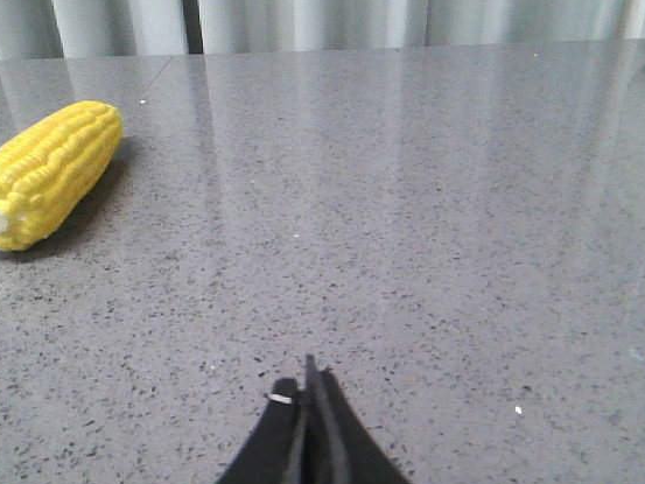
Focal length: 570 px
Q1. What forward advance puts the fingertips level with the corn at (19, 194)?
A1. 17.0 cm

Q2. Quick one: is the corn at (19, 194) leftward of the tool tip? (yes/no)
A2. yes

